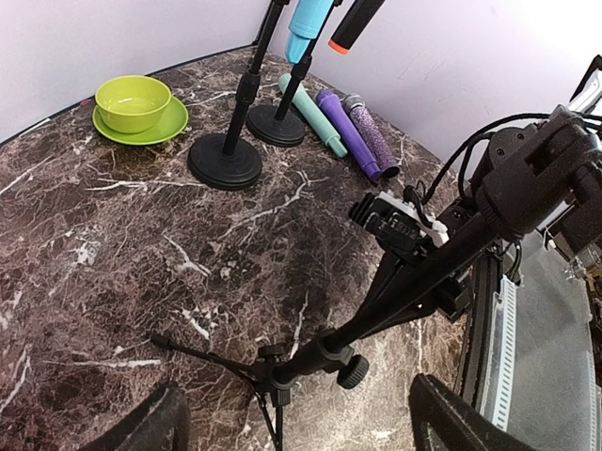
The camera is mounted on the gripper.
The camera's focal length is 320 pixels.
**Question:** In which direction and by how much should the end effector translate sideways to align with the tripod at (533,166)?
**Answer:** right by 0.068 m

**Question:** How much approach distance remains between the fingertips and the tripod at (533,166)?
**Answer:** about 0.014 m

